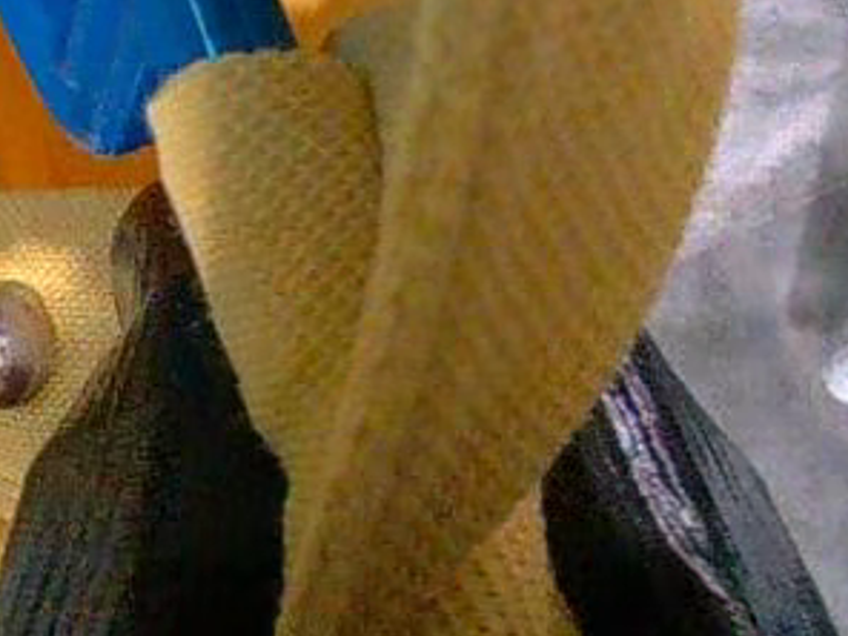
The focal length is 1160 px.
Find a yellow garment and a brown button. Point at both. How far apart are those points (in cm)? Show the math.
Yellow garment: at (434, 250), depth ~ 6.5 cm
Brown button: at (1, 336), depth ~ 9.8 cm
Difference in the image plane ~ 3.3 cm
Depth difference = 9.8 - 6.5 = 3.3 cm
Total distance = sqrt(difference in the image plane**2 + depth difference**2) = sqrt(3.3**2 + 3.3**2) = 4.7 cm
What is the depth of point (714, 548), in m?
0.063
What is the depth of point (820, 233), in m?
0.875
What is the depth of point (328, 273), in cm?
6.4
